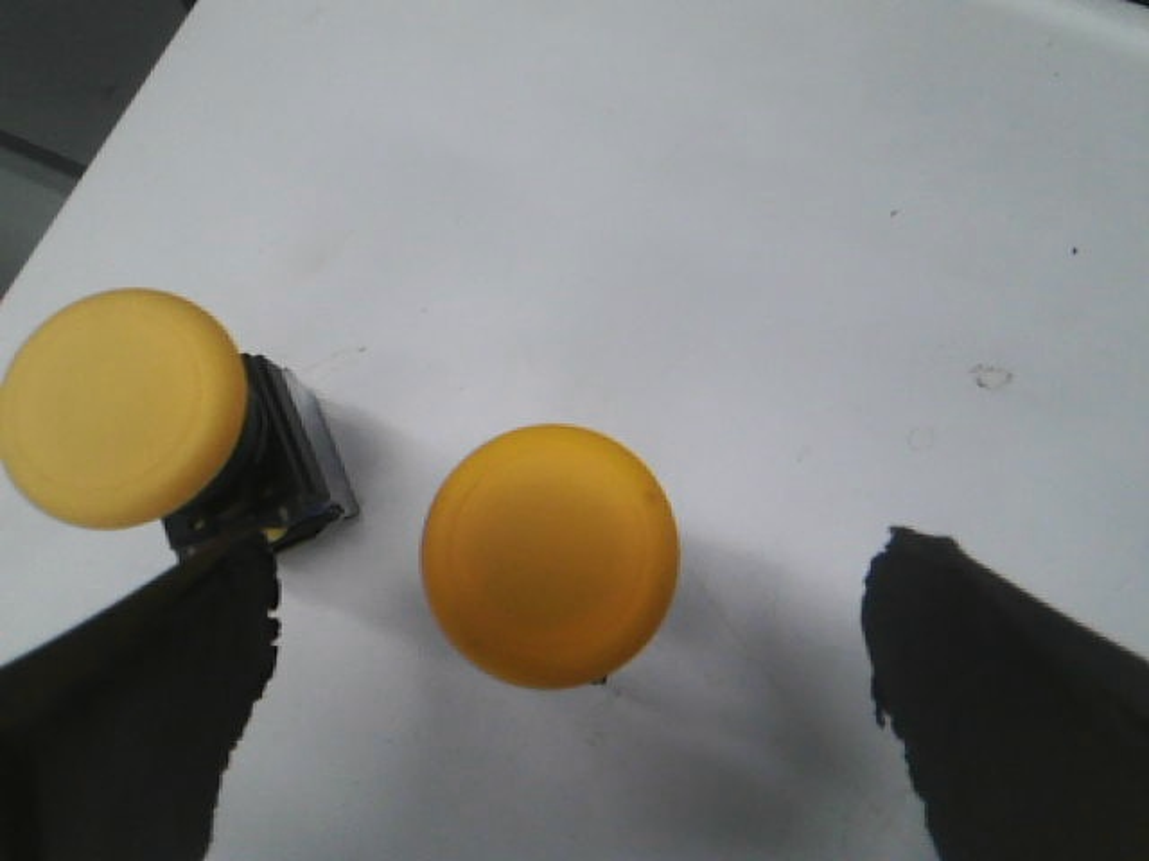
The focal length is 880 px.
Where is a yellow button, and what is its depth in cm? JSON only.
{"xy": [126, 390], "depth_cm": 13.4}
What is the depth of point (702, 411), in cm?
21.7
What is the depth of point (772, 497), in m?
0.207
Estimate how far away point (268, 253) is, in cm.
22.4
